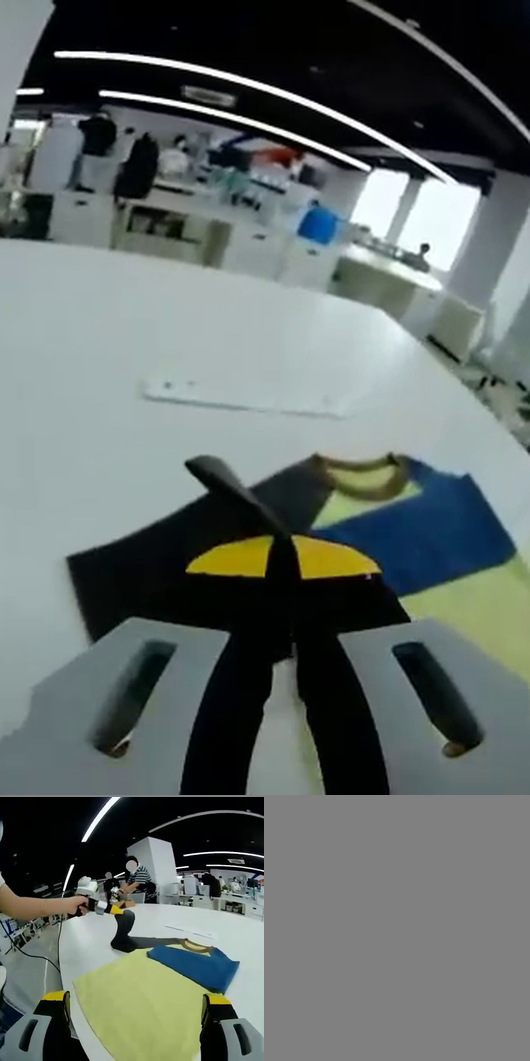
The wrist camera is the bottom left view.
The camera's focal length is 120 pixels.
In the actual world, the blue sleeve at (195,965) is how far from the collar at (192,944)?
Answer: 134 millimeters
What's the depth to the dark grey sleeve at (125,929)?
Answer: 441 millimeters
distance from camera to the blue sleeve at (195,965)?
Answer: 288 millimeters
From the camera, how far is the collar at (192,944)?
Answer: 406 millimeters
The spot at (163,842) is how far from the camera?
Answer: 2746 millimeters
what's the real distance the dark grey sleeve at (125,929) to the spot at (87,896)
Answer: 183 millimeters
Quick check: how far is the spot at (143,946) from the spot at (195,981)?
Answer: 248 millimeters
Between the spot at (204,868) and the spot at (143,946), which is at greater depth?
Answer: The spot at (204,868)
